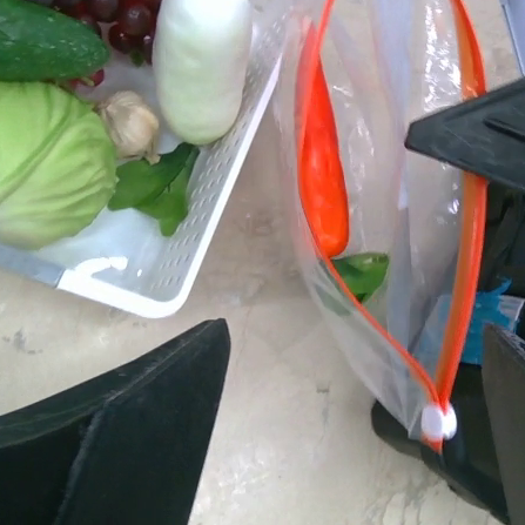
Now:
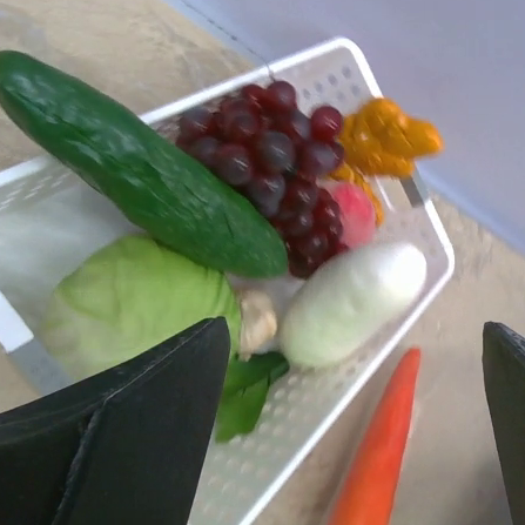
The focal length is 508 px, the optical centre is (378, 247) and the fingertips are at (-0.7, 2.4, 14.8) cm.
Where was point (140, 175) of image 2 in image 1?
out of view
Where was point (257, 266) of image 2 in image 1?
[62, 56]
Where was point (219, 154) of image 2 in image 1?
out of view
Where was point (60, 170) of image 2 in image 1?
out of view
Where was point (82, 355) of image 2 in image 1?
out of view
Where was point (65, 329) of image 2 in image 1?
out of view
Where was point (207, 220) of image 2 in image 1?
out of view
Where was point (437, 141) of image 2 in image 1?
out of view
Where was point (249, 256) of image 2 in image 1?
[42, 48]
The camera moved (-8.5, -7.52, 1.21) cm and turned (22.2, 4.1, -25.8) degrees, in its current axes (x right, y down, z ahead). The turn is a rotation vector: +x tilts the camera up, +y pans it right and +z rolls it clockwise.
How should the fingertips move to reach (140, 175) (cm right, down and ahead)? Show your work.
Same point in image 1: out of view, so can't triangulate
Depth by eye: about 21.8 cm
Right of the camera = (x - centre x) * depth / focal length = (140 - 378) * 21.8 / 508 = -10.2 cm
Down from the camera = (y - centre y) * depth / focal length = (175 - 247) * 21.8 / 508 = -3.1 cm
Offset = (right, down, depth) - fingertips = (-10.2, -3.1, 21.8) - (-0.7, 2.4, 14.8) = (-9.5, -5.5, 7.0) cm
Between the fingers? no
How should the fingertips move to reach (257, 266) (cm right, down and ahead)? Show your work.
Same point in image 1: (62, 56)
Lens distortion: small
Corrected for the turn = (62, 56) rotated by (-22.2, -4.1, 25.8) degrees = (116, 137)
Parallax in x = 116 - 257 = -141 px
Pixels from centre = 116 - 378 = -262 px
Depth = (focal length * move right - pixels from centre * move ahead) / parallax = (508 * (-8.5) - (-262) * 1.21) / (-141) = (-4318 - (-317.02)) / (-141) = -4000.98 / (-141) = 28.4 cm
Right of the camera = (x - centre x) * depth / focal length = (257 - 378) * 28.4 / 508 = -6.8 cm
Down from the camera = (y - centre y) * depth / focal length = (266 - 247) * 28.4 / 508 = 1.1 cm
Offset = (right, down, depth) - fingertips = (-6.8, 1.1, 28.4) - (-0.7, 2.4, 14.8) = (-6.1, -1.3, 13.6) cm
Between the fingers? no
